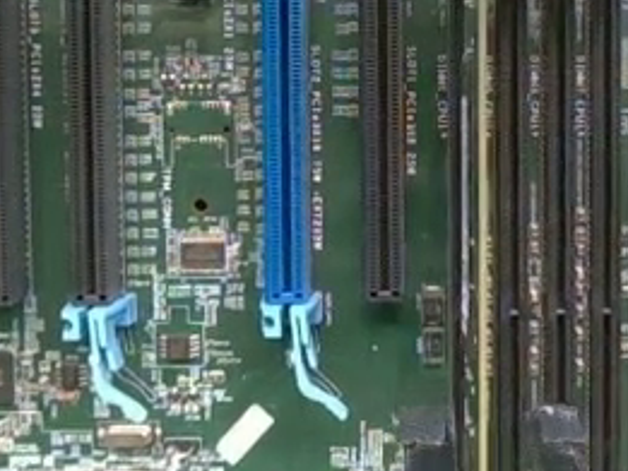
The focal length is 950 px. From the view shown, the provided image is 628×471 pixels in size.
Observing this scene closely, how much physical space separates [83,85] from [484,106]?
0.09 metres

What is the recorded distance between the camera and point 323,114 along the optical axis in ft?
0.68

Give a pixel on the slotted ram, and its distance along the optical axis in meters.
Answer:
(484, 277), 0.207 meters

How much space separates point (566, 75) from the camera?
0.20 metres

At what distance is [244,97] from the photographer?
0.687 feet

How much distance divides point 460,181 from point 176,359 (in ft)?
0.24

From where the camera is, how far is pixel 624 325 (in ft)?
0.68

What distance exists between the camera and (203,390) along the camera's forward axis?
21.8 cm

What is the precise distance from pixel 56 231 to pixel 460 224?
89mm

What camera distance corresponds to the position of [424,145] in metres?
0.21

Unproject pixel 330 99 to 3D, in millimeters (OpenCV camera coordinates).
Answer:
(4, -30, 208)

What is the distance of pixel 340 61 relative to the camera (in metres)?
0.21

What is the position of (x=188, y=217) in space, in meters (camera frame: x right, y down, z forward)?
(-0.027, -0.004, 0.214)

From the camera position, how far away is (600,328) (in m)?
0.21

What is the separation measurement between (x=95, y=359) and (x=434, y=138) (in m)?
0.08
